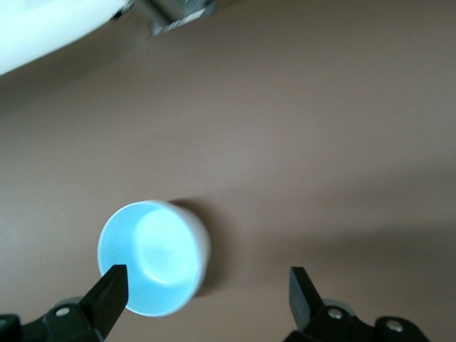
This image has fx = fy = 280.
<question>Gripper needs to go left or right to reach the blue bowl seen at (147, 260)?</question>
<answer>left</answer>
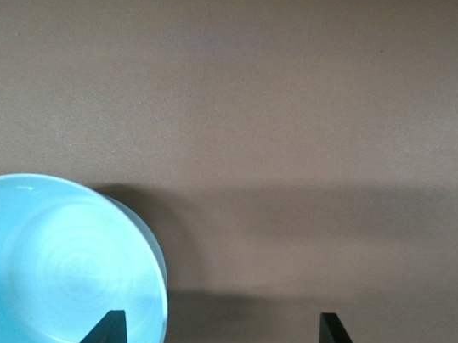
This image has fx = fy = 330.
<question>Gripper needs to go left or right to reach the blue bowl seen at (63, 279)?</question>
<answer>left</answer>
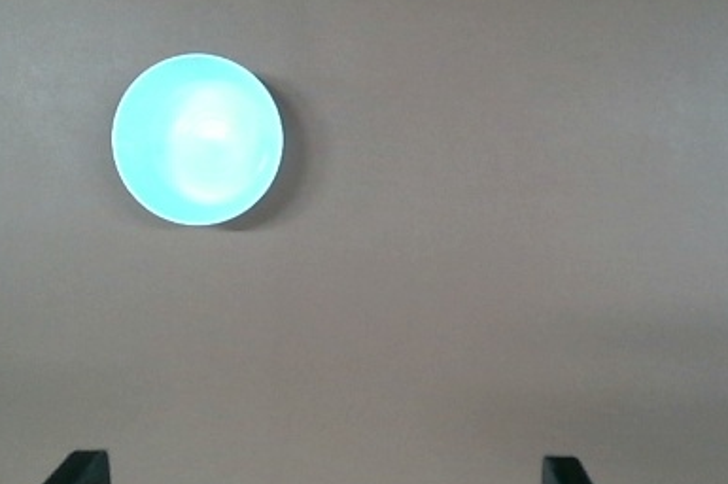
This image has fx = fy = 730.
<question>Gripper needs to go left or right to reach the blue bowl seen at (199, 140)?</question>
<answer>left</answer>
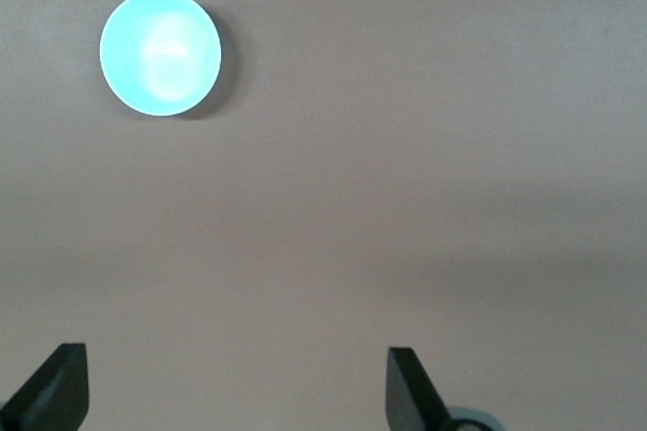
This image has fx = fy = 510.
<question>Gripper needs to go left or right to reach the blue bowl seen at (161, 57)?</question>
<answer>left</answer>
